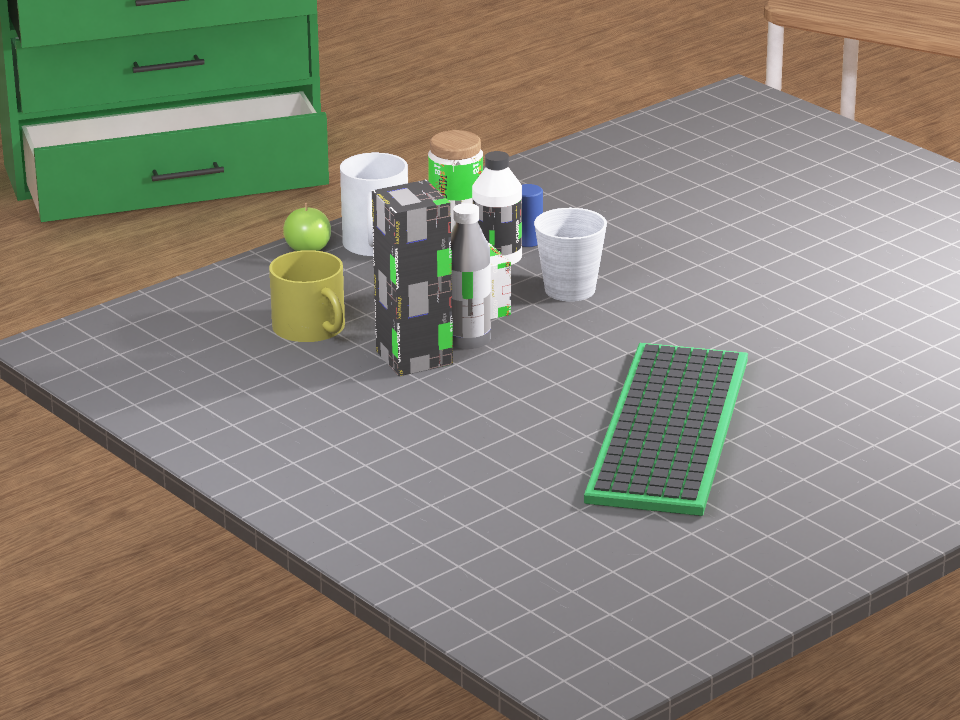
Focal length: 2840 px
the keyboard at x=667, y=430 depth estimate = 318 cm
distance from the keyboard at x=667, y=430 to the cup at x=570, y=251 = 36 cm
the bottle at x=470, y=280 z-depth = 335 cm
